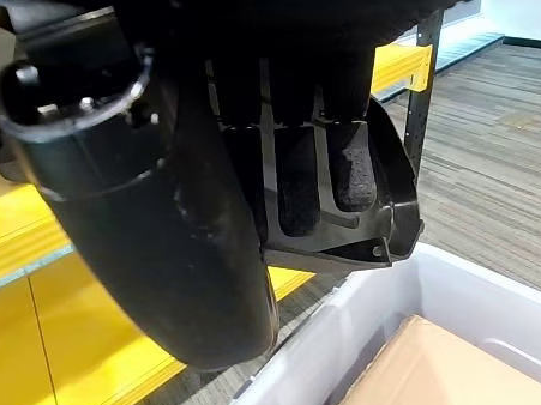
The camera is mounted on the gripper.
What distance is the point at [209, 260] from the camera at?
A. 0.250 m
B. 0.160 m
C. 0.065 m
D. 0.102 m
C
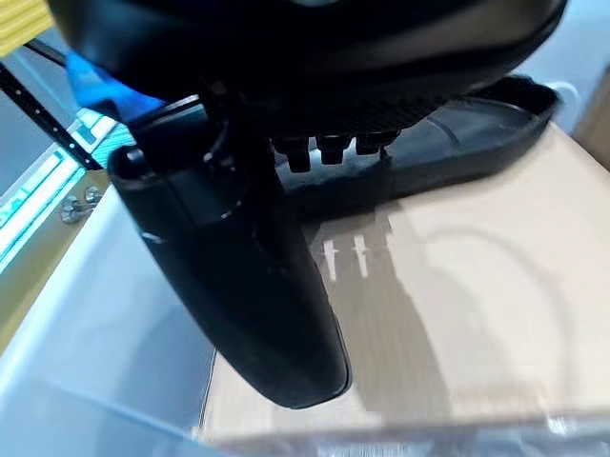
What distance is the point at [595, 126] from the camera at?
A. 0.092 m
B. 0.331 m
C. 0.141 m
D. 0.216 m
D
